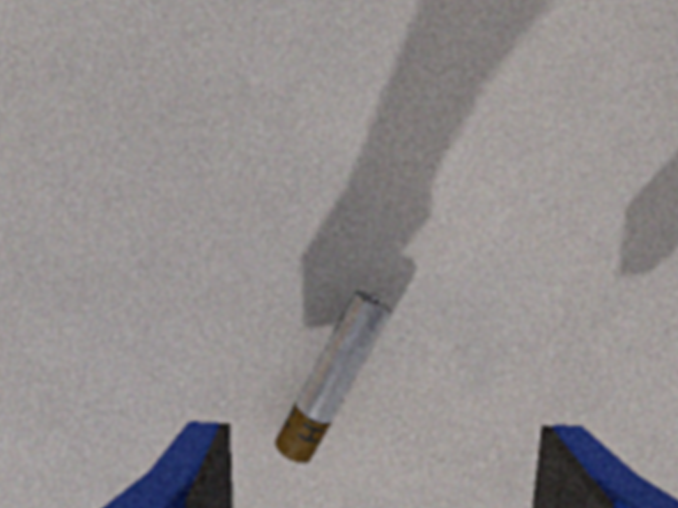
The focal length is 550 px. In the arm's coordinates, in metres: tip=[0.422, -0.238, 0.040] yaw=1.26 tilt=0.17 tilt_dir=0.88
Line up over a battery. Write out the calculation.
Battery: pixel (332, 375)
Going straight down, the gripper lands at: (352, 387)
Error right in the image ≈ -0.007 m
Error up in the image ≈ 0.009 m
Image right, in the arm's axes = (cos(yaw), sin(yaw)) = (cos(1.26), sin(1.26)) = (0.306, 0.952)
Image up, in the arm's axes = (-sin(yaw), cos(yaw)) = (-0.952, 0.306)
Move = error right × image right + error up × image up = -0.007 × (0.306, 0.952) + 0.009 × (-0.952, 0.306) = (-0.011, -0.004) m
New position = tip + move = (0.422, -0.238) + (-0.011, -0.004) = (0.411, -0.242) m
Distance to move = √((-0.011)² + (-0.004)²) = 0.012 m
Lined up before the move (within 0.02 m)? 0.012 < 0.02, so yes
